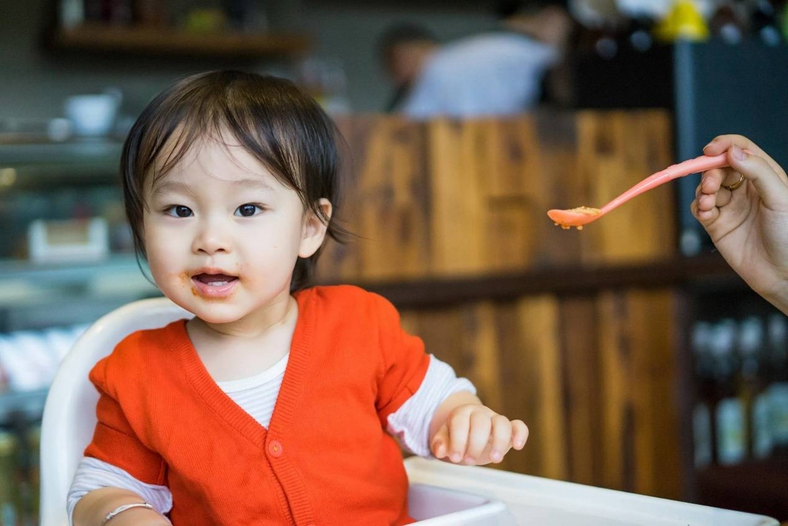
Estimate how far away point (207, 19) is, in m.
3.381
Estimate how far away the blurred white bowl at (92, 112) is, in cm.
246.5
